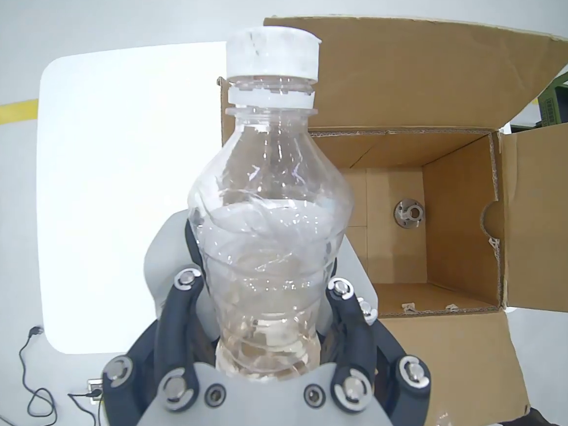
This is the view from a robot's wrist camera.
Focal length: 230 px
For the round metal fitting seen at column 410, row 211, the width is 2 inches.
A string stretched from the cardboard box seen at column 414, row 102 to the round metal fitting seen at column 410, row 211 would measure 10 inches.
From where the picture was taken, the round metal fitting seen at column 410, row 211 is about 18 inches away.
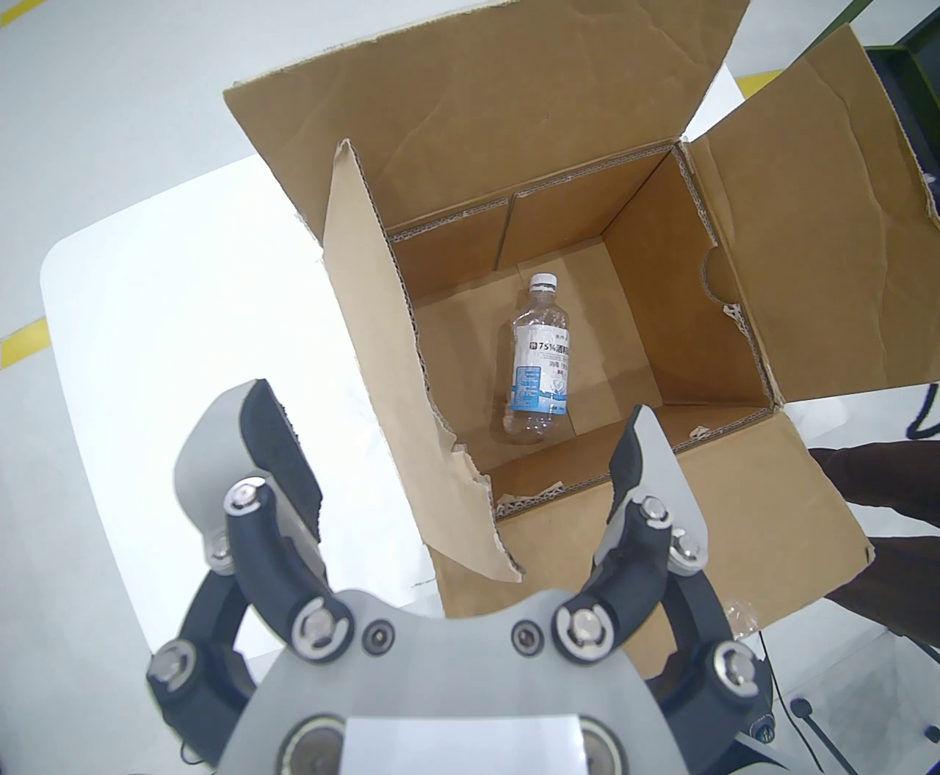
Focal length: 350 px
For the blue-and-white label, the width is 2 inches.
A string stretched from the brown cardboard box seen at column 514, row 138 to the bottle seen at column 537, row 404 would measure 9 inches.
From where the picture was taken, the blue-and-white label is about 14 inches away.
